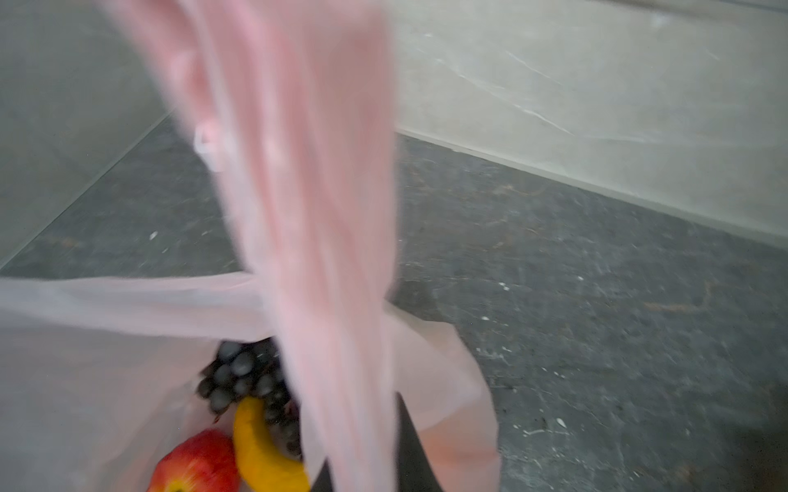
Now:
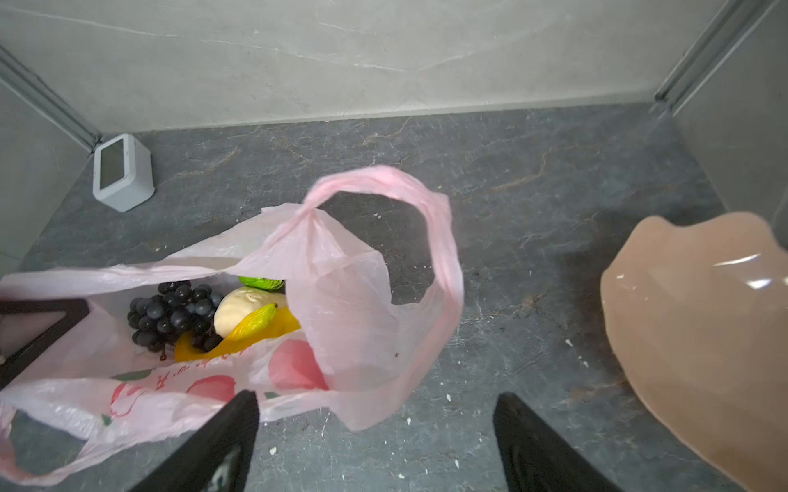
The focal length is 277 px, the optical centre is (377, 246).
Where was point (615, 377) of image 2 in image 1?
out of view
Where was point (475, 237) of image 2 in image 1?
[619, 358]
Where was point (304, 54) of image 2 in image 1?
[468, 77]
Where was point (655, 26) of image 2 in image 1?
out of view
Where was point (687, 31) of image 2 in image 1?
out of view
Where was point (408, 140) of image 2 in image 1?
[546, 208]
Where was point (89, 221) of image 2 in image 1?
[174, 167]
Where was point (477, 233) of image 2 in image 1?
[622, 353]
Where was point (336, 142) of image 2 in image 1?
[463, 179]
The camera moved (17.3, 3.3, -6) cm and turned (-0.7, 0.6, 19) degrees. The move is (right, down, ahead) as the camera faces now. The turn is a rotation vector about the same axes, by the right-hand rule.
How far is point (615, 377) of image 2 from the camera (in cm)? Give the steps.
In image 1: out of view, so can't triangulate
Depth: about 30.1 cm
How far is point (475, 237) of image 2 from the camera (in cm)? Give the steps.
In image 1: (619, 358)
Lens distortion: small
Without the rotation = (619, 358) rotated by (0.7, -0.6, -19) degrees = (636, 270)
Parallax in x = 636 - 475 = 161 px
Pixels from centre = 636 - 377 = 259 px
Depth = (focal length * move right - pixels from centre * move ahead) / parallax = (277 * 17.3 - 259 * (-6)) / 161 = (4792.1 - (-1554)) / 161 = 6346.1 / 161 = 39.4 cm
